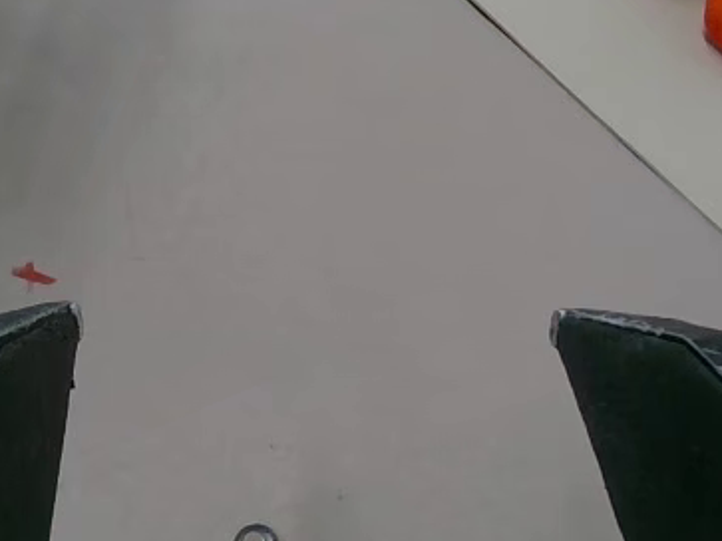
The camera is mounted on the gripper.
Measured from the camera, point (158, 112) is 29.9 cm away.
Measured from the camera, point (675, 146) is 31.1 cm away.
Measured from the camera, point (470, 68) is 32.9 cm away.
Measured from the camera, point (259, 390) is 23.4 cm away.
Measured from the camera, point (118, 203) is 27.1 cm away.
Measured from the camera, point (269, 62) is 32.1 cm away.
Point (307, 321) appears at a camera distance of 25.0 cm.
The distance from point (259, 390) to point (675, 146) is 18.6 cm.
